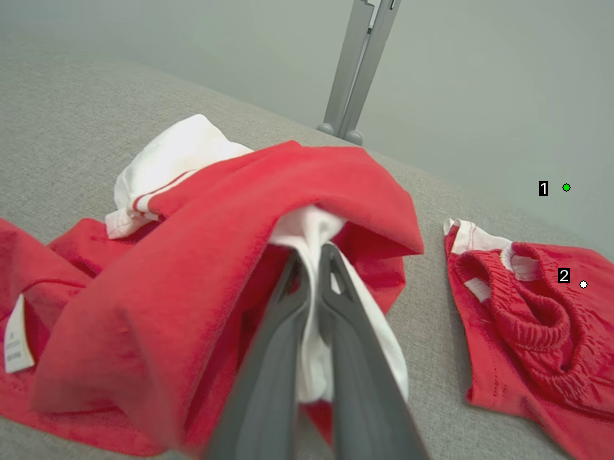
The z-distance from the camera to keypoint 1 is 55.2 cm.
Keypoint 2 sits 21.3 cm from the camera.
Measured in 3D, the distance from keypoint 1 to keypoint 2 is 44.9 cm.
